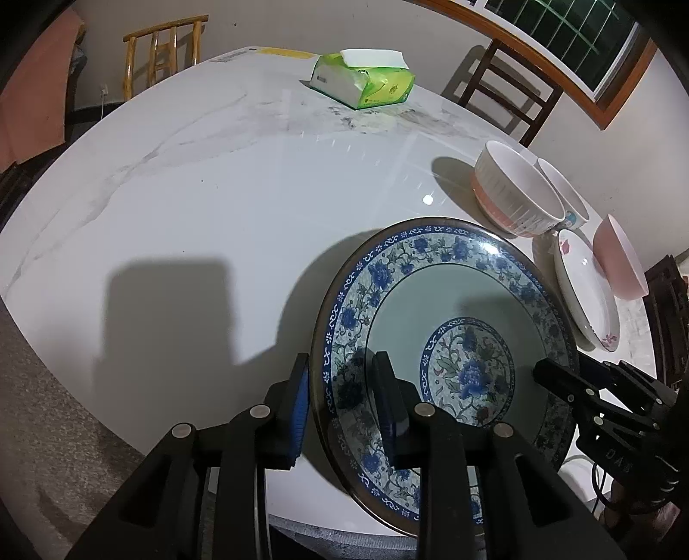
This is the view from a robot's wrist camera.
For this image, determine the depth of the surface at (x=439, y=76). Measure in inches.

About 29.9 inches.

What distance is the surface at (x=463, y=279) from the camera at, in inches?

Maybe 6.7 inches.

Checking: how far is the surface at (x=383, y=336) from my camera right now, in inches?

Its depth is about 5.5 inches.

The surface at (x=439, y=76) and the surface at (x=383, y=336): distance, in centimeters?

It's about 115.6 centimeters.

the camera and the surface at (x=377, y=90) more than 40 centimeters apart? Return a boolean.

false

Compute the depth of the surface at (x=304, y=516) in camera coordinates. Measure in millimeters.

It's 101 millimeters away.

